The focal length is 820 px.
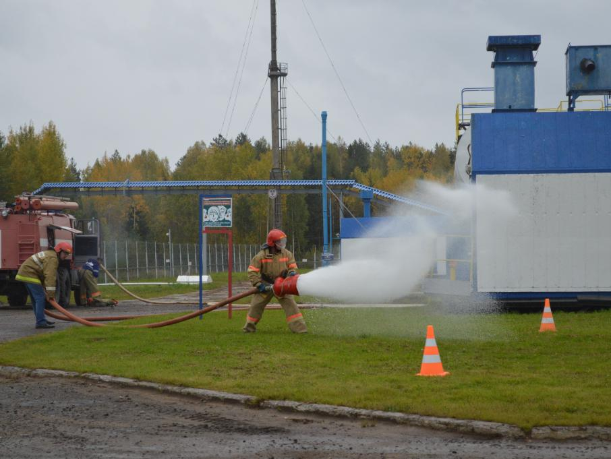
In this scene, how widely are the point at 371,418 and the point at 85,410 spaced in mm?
2937

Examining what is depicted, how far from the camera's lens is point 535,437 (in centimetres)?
655

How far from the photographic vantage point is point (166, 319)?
1786 centimetres

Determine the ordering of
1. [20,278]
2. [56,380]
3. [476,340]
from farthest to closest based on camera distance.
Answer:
[20,278], [476,340], [56,380]

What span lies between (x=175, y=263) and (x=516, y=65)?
1142 inches

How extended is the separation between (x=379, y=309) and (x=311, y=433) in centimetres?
1372

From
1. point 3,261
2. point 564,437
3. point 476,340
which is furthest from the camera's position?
point 3,261

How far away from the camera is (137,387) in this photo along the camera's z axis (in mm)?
9438

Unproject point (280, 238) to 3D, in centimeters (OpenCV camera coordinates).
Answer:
(-44, 16, 1427)

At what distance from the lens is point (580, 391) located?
25.9 feet

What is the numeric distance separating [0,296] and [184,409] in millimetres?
24277

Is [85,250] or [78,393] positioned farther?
[85,250]

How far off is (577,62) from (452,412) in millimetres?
20674

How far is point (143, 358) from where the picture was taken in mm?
11398

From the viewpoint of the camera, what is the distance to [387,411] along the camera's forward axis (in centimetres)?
746

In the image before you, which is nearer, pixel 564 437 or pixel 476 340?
pixel 564 437

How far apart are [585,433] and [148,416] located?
13.0 feet

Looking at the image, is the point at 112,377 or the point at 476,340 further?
the point at 476,340

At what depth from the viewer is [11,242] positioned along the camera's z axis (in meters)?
23.8

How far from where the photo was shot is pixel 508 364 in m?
9.84

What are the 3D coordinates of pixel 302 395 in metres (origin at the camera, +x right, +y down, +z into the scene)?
(-0.03, 1.66, 8.19)

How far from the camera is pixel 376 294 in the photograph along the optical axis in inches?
554

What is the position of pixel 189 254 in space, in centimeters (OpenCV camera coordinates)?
(-746, 161, 5269)
